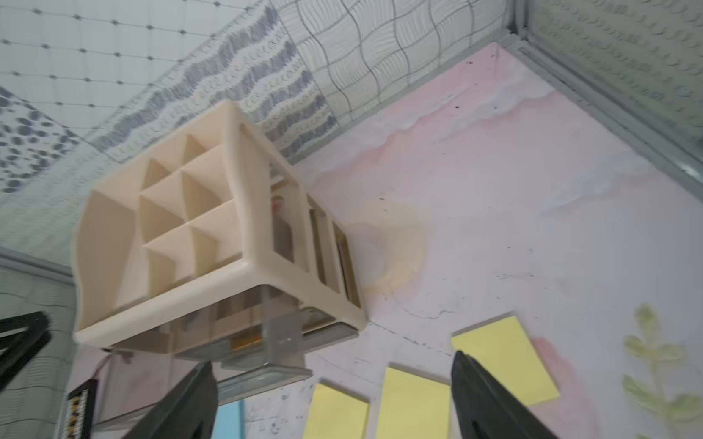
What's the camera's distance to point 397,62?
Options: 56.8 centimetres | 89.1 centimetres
56.8 centimetres
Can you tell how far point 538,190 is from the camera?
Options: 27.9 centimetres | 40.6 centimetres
40.6 centimetres
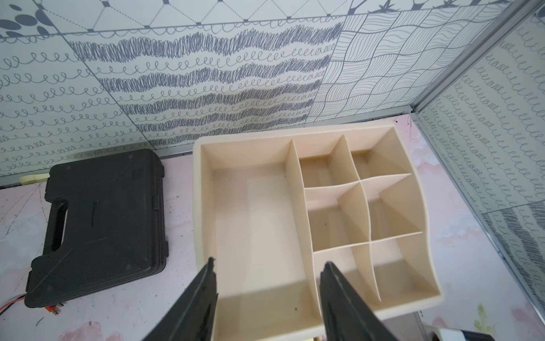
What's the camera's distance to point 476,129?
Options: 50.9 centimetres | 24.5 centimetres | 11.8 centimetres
50.9 centimetres
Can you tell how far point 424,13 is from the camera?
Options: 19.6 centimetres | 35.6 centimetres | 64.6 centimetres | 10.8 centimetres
35.6 centimetres
